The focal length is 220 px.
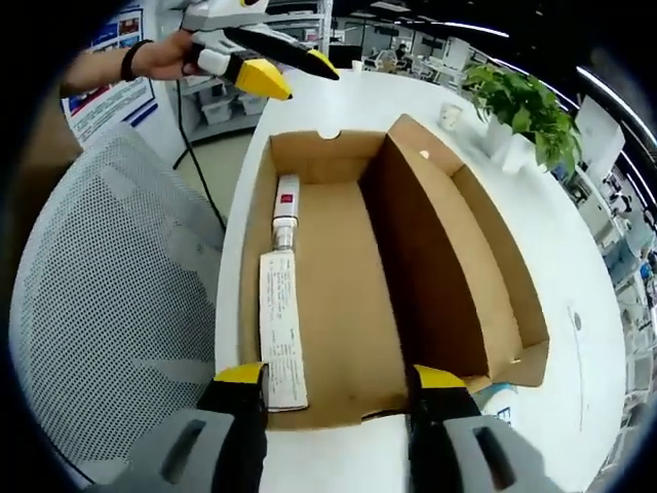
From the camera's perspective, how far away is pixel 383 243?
9.83 inches

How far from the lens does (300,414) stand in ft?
0.349

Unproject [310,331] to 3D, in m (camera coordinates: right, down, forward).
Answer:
(-0.026, 0.062, 0.196)

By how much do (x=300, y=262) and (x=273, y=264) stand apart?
0.070 m

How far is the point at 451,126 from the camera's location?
1.590 ft

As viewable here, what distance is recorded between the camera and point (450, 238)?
0.527 ft

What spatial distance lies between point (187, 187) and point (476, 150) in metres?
0.666

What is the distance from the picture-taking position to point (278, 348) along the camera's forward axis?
0.130 meters

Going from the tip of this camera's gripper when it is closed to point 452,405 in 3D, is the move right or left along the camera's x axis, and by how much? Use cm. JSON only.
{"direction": "right", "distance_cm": 3.2}

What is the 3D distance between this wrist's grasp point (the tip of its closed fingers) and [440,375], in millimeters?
57

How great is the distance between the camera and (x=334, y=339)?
0.638 ft

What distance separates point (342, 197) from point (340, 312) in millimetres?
161

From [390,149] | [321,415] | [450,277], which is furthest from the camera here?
[390,149]

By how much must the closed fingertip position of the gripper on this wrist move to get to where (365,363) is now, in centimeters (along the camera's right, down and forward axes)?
(1.5, 3.5, 5.7)

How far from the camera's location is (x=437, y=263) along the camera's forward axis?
16.9cm

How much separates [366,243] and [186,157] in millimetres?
2382

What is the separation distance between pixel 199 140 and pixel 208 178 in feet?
3.135

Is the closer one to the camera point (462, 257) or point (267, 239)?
point (462, 257)

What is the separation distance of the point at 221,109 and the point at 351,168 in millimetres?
2303

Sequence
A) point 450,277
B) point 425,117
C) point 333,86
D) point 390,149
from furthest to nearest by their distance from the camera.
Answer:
point 333,86, point 425,117, point 390,149, point 450,277

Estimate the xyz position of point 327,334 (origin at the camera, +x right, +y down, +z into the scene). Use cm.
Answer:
(-0.9, 6.5, 19.6)

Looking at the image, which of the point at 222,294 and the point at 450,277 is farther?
the point at 222,294

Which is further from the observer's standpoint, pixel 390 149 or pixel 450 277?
pixel 390 149

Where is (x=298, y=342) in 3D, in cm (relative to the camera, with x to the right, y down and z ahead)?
(-2.6, 5.0, 13.4)

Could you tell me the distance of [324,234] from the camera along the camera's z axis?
0.253 m

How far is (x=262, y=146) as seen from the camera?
36.1cm

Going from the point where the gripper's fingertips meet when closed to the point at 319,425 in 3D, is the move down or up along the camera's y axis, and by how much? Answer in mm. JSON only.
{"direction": "down", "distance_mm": 30}
